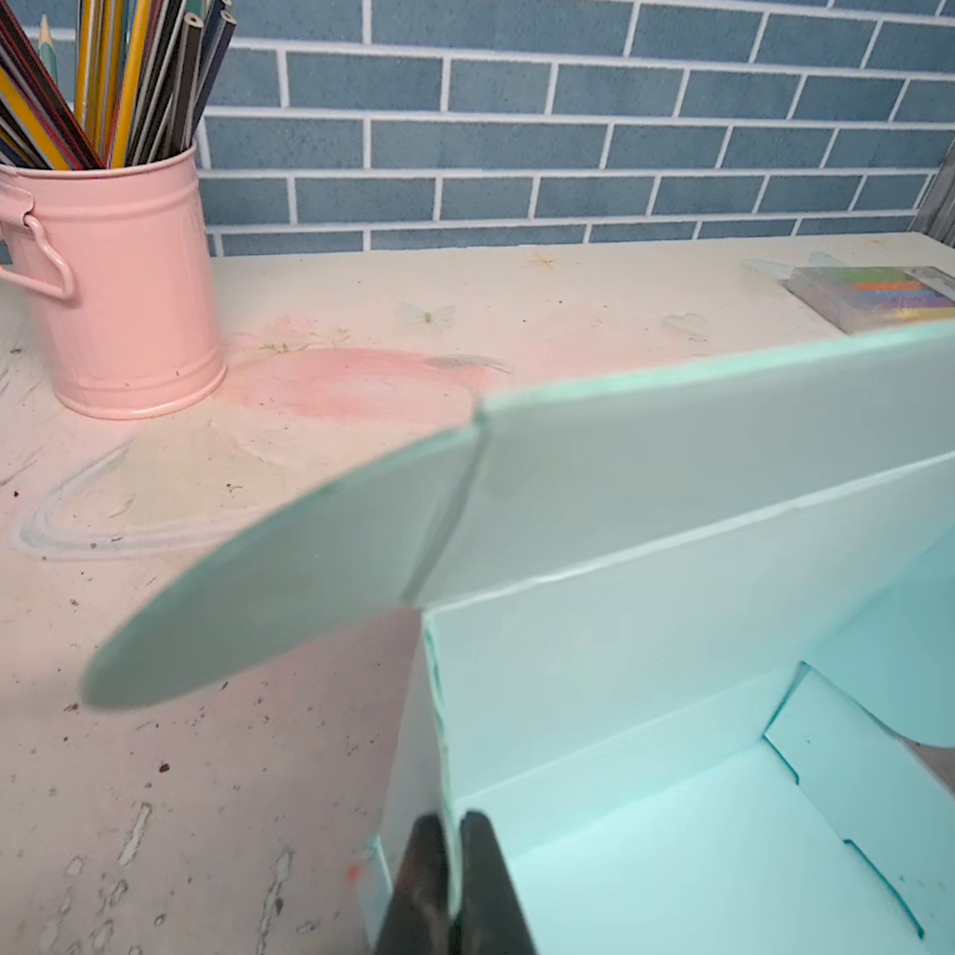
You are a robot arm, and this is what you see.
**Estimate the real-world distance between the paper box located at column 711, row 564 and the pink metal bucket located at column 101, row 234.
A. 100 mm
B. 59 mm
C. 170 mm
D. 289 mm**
D.

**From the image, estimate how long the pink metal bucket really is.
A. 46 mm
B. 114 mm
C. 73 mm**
B.

